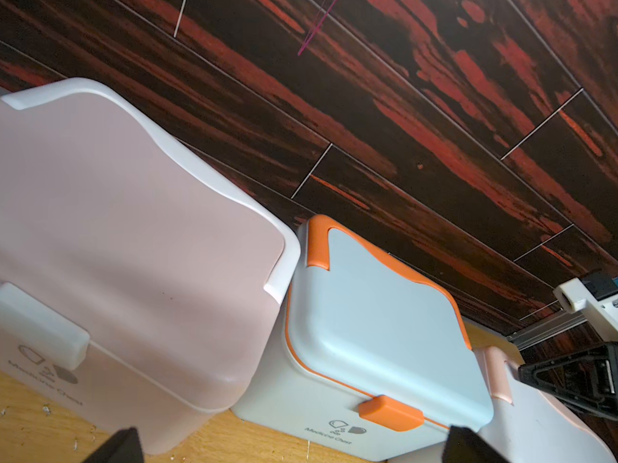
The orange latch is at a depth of 251 mm.
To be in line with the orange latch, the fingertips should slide 83 mm right.
